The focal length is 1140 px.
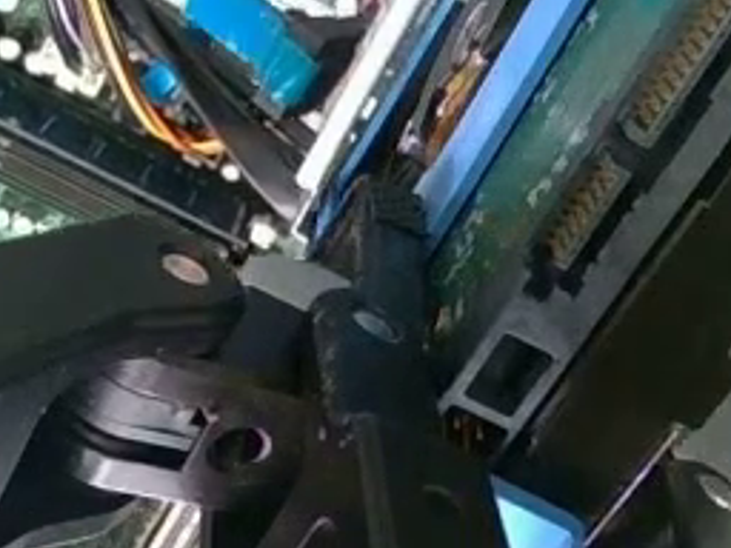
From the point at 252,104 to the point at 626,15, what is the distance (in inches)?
7.20

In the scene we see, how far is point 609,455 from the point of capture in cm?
12.2

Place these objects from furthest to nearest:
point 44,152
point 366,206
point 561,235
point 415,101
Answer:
point 44,152, point 415,101, point 366,206, point 561,235

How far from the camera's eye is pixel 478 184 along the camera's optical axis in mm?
145

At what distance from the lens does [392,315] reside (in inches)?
4.93

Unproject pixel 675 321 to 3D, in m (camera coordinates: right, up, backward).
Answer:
(0.032, -0.005, -0.116)

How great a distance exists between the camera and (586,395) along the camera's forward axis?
0.120 metres

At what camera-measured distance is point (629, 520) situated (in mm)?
119

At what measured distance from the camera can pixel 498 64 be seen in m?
0.155

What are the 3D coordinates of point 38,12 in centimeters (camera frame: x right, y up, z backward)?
(-9.5, 7.6, -34.1)

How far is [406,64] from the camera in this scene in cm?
20.5

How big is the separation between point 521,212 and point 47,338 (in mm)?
56

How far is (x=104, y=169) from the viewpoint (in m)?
0.342

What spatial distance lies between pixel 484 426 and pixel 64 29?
21.3 centimetres

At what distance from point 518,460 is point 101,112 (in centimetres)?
24.7

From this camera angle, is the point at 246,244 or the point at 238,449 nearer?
the point at 238,449

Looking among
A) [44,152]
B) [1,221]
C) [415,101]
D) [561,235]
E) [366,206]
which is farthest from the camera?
[1,221]

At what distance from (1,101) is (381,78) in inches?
6.49

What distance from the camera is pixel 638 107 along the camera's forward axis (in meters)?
0.113

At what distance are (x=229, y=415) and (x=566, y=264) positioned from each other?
3.8 cm

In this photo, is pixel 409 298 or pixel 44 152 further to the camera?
pixel 44 152

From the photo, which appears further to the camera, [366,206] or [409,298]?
[366,206]

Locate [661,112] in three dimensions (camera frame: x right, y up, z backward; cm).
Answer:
(2.9, 1.6, -11.2)
